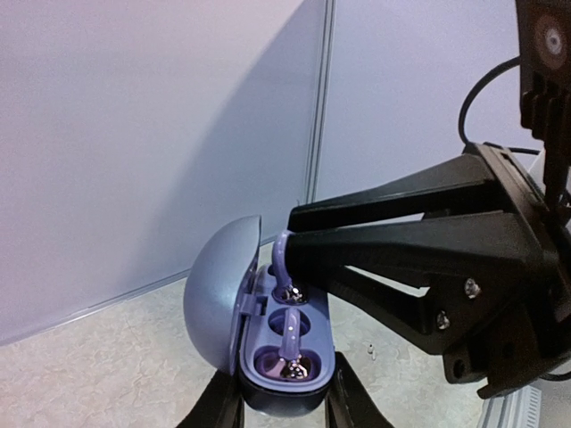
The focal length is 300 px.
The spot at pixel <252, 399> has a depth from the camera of 0.072 meters.
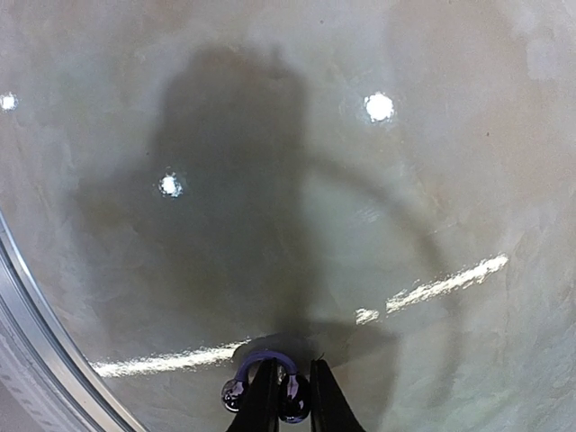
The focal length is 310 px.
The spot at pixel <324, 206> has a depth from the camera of 0.080 meters.
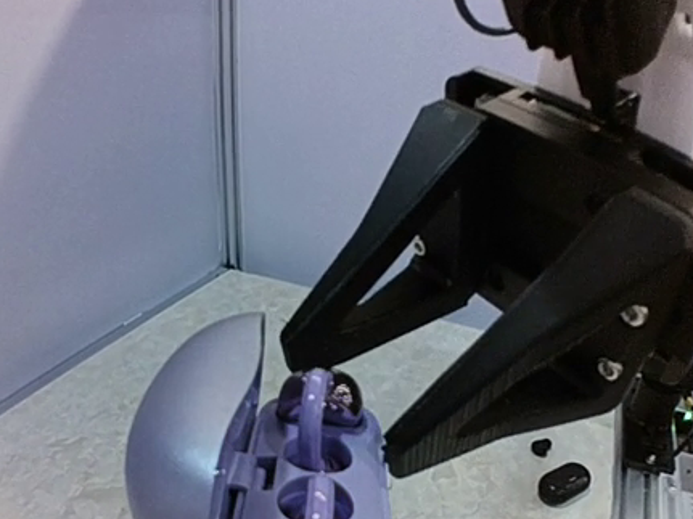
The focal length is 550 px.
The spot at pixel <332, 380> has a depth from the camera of 0.108 meters.
